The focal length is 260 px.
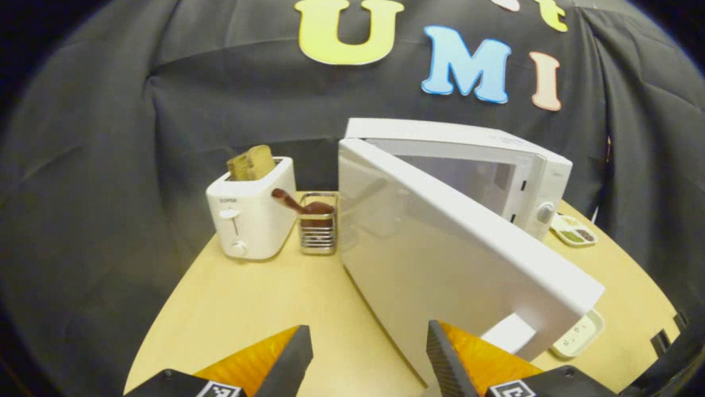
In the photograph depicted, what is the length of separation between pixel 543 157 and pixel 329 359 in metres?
0.53

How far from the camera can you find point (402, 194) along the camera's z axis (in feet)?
0.75

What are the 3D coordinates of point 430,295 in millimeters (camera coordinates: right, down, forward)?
(69, 97, 203)

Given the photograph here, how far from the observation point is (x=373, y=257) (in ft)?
1.04

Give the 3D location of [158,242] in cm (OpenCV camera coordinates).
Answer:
(-66.8, 14.9, 67.1)

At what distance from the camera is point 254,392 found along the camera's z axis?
6.5cm

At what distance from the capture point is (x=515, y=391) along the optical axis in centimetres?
4.8

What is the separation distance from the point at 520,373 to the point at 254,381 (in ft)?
0.37

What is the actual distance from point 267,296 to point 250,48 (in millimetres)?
817

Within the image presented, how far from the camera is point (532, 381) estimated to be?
51 mm

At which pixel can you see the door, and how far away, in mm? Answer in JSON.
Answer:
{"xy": [448, 264], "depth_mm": 177}

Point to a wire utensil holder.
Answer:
(319, 224)

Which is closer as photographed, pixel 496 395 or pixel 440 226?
pixel 496 395

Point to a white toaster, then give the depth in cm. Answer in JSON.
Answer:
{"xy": [251, 213], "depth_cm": 44.6}

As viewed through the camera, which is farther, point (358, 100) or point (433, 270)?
point (358, 100)

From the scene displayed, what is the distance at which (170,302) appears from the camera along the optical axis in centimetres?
34.3

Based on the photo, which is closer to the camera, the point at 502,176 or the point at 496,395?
the point at 496,395

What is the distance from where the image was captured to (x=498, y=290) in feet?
0.43

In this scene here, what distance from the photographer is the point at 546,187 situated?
15.06 inches

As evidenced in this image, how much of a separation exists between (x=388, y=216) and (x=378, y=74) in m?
0.70
